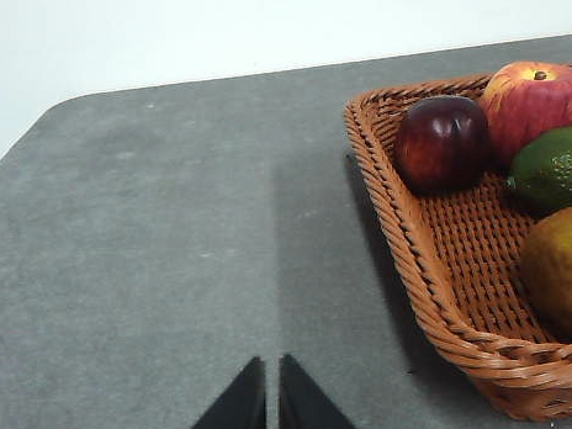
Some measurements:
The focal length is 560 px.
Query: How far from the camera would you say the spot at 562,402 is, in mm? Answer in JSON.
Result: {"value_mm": 223}
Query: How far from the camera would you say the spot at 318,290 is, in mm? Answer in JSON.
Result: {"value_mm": 331}
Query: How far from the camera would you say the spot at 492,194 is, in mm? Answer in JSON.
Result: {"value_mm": 382}
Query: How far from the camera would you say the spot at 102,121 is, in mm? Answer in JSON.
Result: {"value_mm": 635}
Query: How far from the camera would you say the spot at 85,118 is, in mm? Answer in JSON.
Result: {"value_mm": 651}
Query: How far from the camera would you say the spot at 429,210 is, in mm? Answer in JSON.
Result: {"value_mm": 374}
